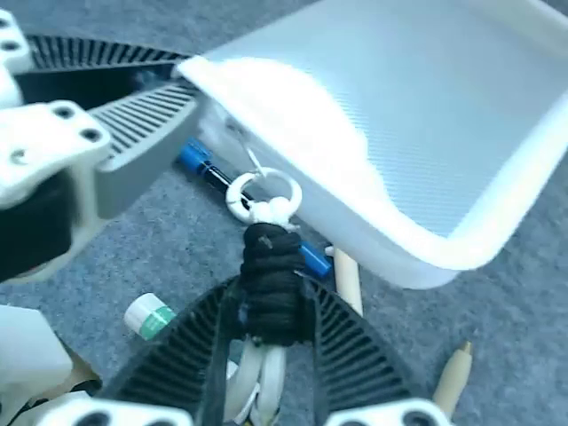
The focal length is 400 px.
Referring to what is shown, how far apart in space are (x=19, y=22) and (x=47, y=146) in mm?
330

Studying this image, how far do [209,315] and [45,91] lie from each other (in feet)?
0.296

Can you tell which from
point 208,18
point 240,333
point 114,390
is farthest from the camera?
point 208,18

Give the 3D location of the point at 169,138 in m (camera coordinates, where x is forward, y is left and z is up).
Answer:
(0.128, 0.040, 0.024)

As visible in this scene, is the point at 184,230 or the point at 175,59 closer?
the point at 175,59

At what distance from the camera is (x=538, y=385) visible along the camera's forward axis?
0.188 metres

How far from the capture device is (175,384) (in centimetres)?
8.3

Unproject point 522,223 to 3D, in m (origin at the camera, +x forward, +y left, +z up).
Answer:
(0.216, -0.122, -0.005)

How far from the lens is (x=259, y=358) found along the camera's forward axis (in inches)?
4.43

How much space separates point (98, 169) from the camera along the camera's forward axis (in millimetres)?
103

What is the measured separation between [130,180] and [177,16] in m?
0.248

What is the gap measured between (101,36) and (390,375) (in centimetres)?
33.3

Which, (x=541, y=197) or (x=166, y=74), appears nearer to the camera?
(x=166, y=74)

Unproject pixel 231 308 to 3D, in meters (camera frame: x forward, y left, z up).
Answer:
(0.110, 0.018, -0.026)

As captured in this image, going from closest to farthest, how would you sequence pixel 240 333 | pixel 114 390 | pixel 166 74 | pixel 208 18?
pixel 114 390, pixel 240 333, pixel 166 74, pixel 208 18

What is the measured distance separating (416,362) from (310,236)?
8.6 cm

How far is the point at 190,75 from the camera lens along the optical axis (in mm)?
155

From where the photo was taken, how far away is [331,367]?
0.087m

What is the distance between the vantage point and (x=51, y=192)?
94 millimetres

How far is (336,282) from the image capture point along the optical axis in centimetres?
21.6

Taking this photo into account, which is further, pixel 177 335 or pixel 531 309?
pixel 531 309

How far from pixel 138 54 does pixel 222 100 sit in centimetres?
3.5

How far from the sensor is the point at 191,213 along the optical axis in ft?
0.806
